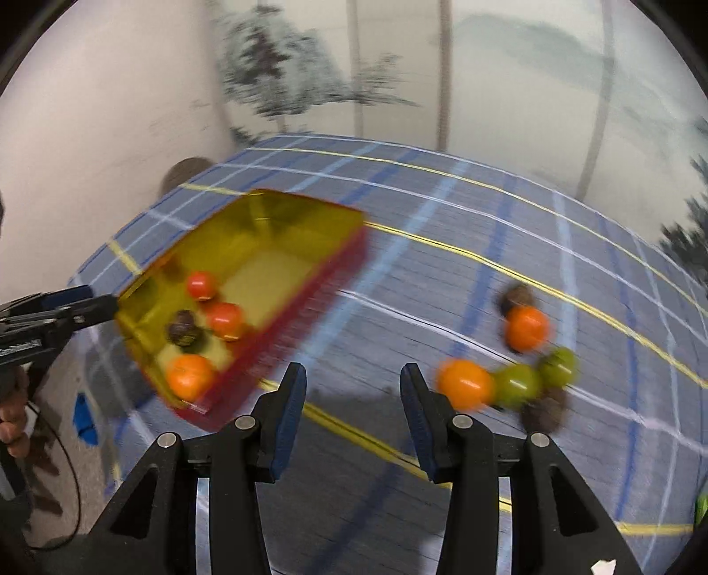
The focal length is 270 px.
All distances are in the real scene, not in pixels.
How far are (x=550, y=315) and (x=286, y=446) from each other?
262mm

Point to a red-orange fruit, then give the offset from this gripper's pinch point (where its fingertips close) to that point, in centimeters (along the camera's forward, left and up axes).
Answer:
[526,327], offset (5.0, -13.4, 1.5)

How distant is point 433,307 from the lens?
9.23 inches

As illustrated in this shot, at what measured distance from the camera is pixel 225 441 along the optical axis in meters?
0.064

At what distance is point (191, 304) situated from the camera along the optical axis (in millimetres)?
253

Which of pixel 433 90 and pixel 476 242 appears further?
pixel 433 90

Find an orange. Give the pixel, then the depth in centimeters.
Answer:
(190, 376), 16.6 centimeters

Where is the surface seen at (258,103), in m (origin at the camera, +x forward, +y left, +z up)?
(1.192, 0.536, 1.130)

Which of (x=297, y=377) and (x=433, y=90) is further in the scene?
(x=433, y=90)

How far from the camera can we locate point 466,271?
0.859 feet

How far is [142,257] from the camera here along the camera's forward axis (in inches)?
12.87

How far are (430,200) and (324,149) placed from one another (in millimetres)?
317

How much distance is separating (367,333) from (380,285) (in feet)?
0.183

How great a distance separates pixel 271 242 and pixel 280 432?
0.270 metres

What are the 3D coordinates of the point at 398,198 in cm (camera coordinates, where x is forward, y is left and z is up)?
(36.5, -6.6, 14.4)

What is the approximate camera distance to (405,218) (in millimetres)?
329

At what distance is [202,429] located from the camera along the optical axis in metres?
0.154

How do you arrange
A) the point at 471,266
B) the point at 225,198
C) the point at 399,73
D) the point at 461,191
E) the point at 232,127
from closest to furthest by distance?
the point at 471,266, the point at 461,191, the point at 225,198, the point at 399,73, the point at 232,127

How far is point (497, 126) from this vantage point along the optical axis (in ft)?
2.021
